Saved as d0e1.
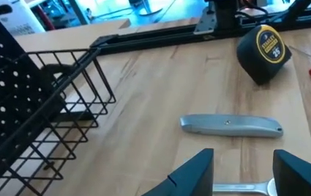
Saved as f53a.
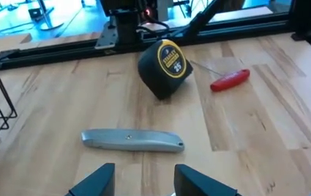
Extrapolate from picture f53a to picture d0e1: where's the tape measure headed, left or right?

right

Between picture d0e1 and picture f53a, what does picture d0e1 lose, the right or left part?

right

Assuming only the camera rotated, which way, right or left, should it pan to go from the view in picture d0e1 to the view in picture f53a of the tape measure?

right

